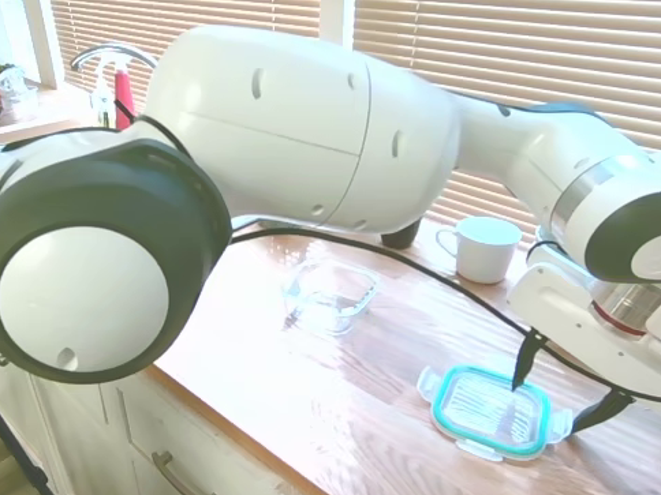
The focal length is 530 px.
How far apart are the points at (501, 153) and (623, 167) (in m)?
0.093
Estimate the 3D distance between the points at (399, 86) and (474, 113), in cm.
15.5
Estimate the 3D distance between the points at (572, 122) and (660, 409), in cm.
28.2
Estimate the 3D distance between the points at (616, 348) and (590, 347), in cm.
2.3
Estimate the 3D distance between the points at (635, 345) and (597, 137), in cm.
21.0
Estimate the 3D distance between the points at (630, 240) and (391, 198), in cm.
19.9
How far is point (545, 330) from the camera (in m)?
0.561
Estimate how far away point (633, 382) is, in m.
0.508
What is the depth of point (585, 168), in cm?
40.5
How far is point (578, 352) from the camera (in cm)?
54.0
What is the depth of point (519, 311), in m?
0.577
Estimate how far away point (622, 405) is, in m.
0.529
